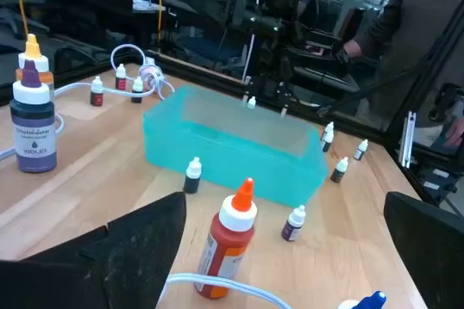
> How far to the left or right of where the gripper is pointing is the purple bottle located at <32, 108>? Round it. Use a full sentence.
The horizontal offset in the image from the tool tip to the purple bottle located at <32, 108> is 24 cm left.
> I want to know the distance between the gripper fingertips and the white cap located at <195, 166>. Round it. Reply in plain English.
Distance from the fingertips to the white cap located at <195, 166>: 25 cm.
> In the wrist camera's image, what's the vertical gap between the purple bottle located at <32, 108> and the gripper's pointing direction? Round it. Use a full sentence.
In the gripper frame, the vertical correction needed to align with the purple bottle located at <32, 108> is 1 cm up.
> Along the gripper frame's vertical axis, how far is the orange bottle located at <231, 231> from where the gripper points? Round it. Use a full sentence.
The TCP, moving up or down in the end effector's frame to center on the orange bottle located at <231, 231>, needs to go 7 cm down.
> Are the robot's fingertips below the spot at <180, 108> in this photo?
Yes.
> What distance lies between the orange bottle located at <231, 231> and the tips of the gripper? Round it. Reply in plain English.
Straight-line range from the fingertips to the orange bottle located at <231, 231>: 11 cm.
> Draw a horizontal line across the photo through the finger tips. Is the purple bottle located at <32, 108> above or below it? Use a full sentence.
The purple bottle located at <32, 108> appears above the finger tips in the photo.
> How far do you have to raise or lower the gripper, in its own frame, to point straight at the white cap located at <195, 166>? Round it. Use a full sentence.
The TCP, moving up or down in the gripper frame to center on the white cap located at <195, 166>, needs to go 7 cm down.
